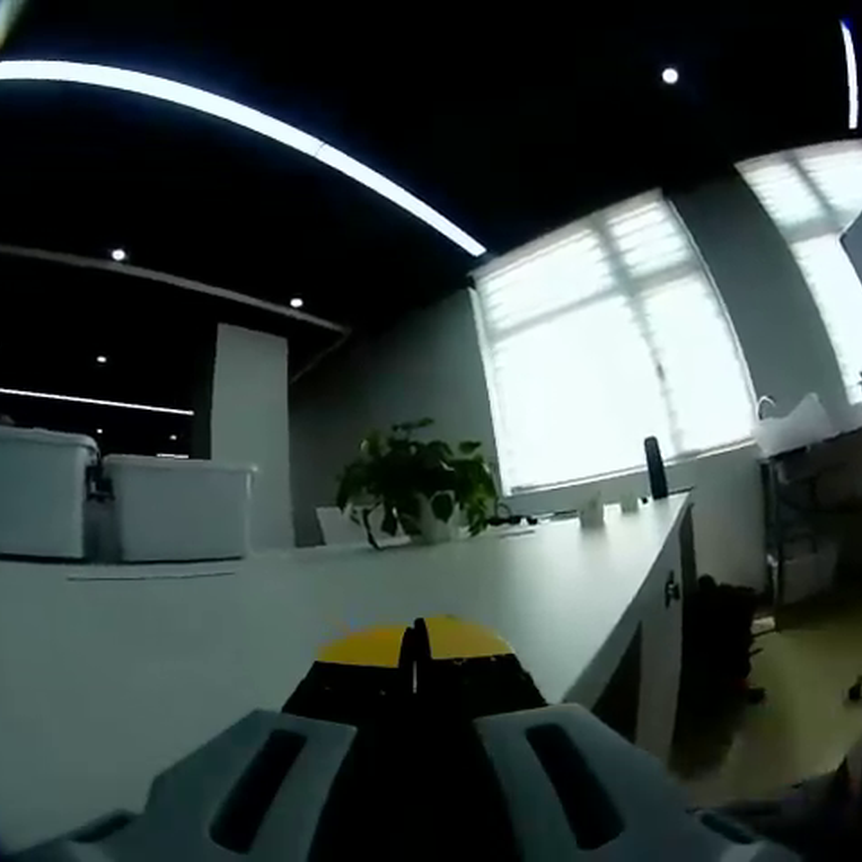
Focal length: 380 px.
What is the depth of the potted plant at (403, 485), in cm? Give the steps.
Physical span ≈ 38.4 cm
Edges: (337, 498), (489, 469)
Apparent span = √((489 − 337)² + (498 − 469)²) = 155 px
Distance = focal length × physical span / apparent span = 380 × 38.4 / 155 = 94.1 cm
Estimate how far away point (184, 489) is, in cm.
75.3
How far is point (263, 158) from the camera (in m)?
1.782
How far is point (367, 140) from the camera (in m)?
1.747
